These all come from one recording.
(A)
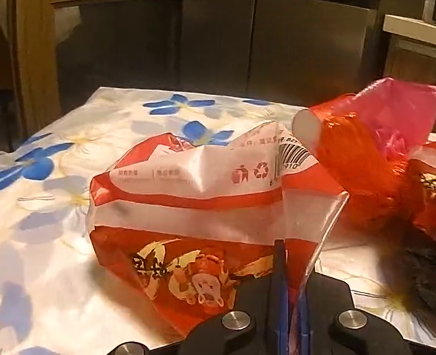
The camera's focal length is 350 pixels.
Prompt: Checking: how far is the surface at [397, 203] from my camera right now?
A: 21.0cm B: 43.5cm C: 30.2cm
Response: A

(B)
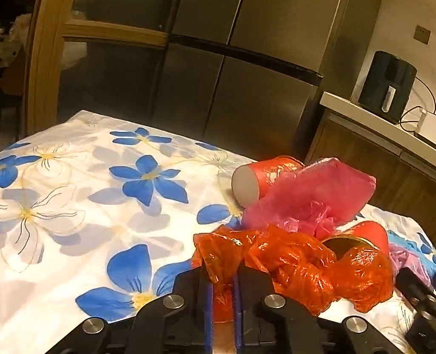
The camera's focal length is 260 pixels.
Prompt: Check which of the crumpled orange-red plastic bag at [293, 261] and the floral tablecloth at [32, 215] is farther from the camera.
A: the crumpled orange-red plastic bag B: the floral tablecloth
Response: B

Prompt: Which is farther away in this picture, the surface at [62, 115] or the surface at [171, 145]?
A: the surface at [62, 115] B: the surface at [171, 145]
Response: A

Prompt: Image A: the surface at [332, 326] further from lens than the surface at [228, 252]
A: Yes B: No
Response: B

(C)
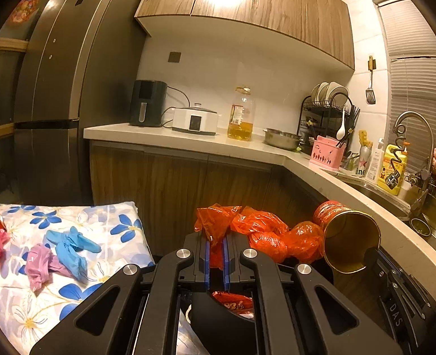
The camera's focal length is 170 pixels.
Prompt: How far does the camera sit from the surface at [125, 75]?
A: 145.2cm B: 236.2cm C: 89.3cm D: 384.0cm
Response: C

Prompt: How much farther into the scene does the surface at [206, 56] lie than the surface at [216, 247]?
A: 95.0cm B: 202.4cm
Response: A

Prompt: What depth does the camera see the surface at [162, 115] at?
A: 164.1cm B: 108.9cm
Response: B

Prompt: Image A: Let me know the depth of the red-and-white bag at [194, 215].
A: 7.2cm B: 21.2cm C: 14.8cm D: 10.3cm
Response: C

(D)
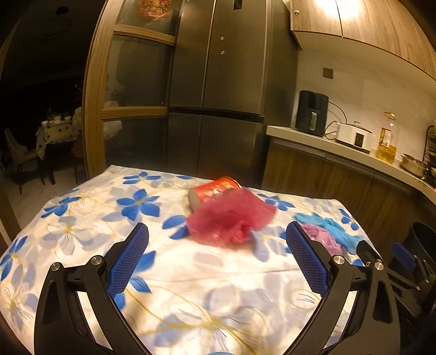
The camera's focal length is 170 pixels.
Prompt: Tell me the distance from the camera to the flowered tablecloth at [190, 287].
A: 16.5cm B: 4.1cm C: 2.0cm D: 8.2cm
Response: A

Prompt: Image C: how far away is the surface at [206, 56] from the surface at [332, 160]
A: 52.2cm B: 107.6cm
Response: B

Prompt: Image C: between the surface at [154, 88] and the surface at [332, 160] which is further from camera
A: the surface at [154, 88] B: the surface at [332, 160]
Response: A

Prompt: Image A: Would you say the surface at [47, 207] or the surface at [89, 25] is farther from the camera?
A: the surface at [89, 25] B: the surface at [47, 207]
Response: A

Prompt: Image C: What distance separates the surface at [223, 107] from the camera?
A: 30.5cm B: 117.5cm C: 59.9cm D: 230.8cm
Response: B

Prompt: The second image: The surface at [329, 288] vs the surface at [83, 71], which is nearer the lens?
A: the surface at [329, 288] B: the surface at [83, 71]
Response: A

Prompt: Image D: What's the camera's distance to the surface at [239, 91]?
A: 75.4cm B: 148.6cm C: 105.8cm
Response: A

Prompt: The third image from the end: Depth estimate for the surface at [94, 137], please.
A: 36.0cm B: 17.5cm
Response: A

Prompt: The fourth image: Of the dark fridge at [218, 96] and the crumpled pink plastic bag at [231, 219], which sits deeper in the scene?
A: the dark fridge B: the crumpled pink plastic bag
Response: A

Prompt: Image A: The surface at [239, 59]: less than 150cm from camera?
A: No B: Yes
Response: B

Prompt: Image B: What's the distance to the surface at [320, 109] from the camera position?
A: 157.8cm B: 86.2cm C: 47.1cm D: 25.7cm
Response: B

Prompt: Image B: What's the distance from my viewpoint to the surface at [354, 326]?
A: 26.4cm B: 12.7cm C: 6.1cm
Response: C

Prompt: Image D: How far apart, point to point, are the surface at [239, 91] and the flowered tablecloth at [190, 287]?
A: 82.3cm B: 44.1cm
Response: A

